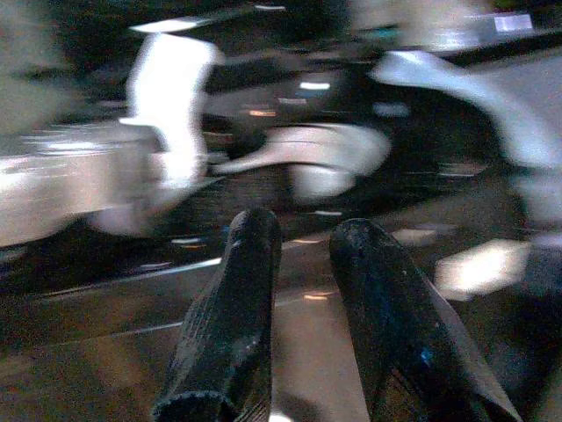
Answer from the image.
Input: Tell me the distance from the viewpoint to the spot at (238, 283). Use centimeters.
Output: About 6.6 centimeters
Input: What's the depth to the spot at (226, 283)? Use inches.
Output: About 2.6 inches
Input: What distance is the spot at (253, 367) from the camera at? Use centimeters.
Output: About 5.5 centimeters
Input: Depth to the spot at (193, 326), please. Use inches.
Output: About 2.4 inches
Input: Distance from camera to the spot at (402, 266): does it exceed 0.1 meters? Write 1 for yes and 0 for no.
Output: 0
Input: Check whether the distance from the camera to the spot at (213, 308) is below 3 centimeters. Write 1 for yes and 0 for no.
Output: 0
